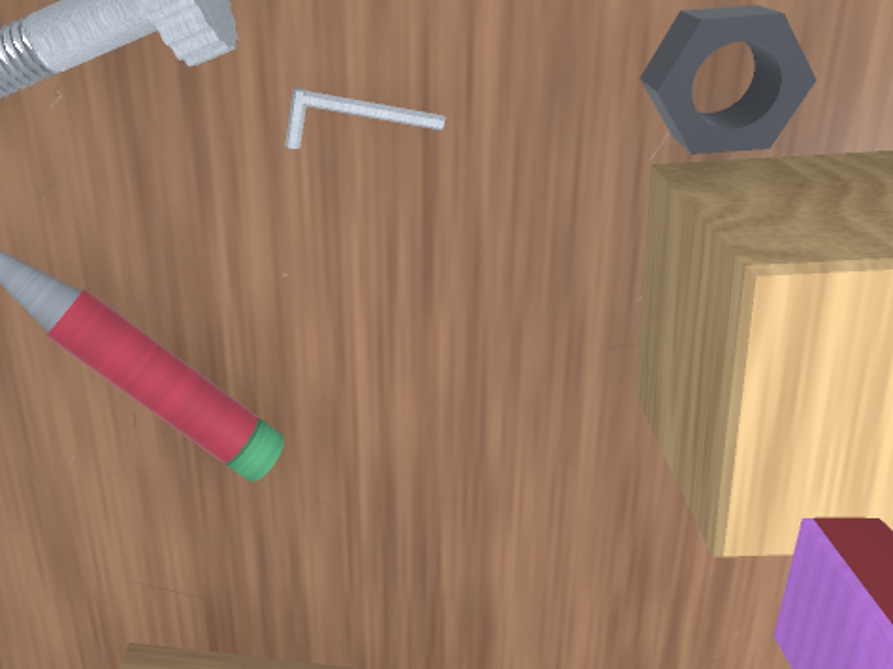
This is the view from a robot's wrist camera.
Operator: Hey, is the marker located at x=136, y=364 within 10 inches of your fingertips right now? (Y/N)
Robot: Y.
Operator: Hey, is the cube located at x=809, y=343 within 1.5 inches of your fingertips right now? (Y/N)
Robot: N.
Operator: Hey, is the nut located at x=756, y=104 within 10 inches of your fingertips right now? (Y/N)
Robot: Y.
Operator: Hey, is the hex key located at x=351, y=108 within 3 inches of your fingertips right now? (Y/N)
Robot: N.
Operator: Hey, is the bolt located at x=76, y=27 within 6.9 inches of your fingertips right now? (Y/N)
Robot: Y.
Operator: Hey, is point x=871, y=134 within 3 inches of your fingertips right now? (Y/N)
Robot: N.
